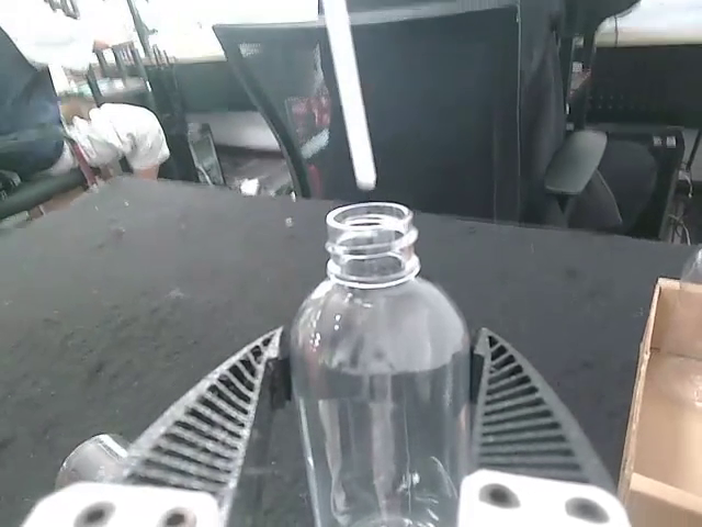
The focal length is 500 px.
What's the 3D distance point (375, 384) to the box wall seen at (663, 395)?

26.1 cm or so.

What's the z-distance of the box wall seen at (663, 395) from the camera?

Its depth is about 29.6 cm.

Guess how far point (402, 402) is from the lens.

Around 11.6 cm.

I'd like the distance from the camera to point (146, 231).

About 56.7 cm.

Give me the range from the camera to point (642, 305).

Point (642, 305) sits about 34.4 cm away.

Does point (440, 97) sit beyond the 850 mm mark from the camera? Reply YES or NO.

NO.

